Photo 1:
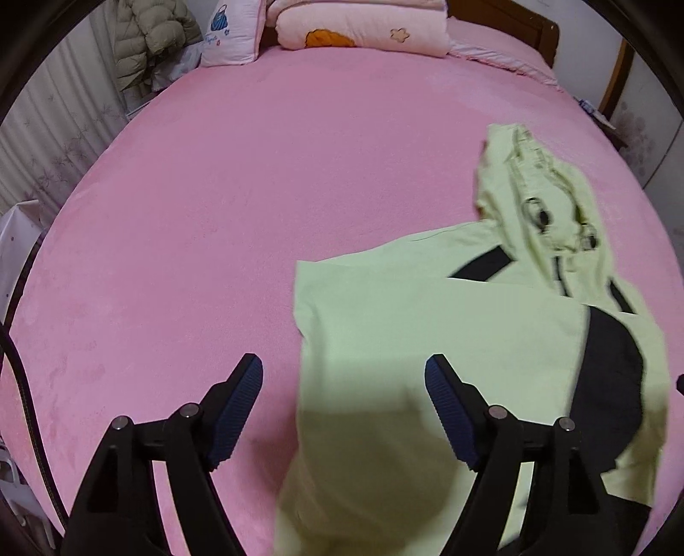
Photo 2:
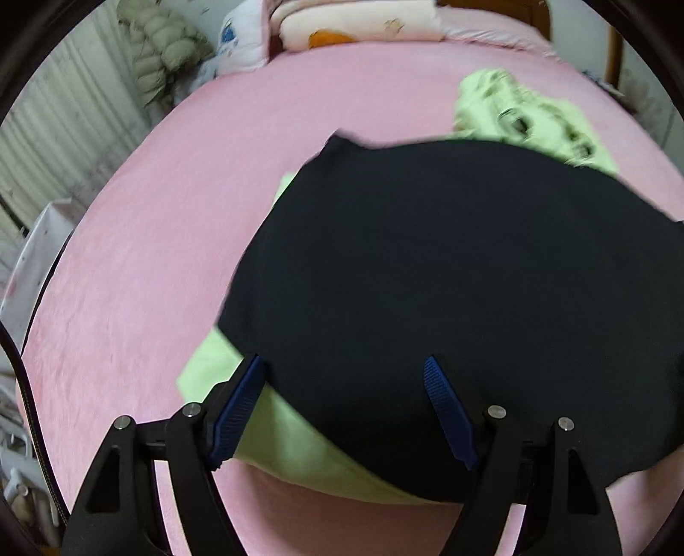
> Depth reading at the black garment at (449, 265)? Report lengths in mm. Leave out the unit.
145
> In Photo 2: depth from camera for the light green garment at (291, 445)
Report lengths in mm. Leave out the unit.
109
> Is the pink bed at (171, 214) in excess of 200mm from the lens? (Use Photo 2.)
Yes
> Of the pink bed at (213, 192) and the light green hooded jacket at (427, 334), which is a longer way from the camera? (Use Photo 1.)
pink bed
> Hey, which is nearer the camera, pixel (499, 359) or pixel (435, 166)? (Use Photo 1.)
pixel (499, 359)
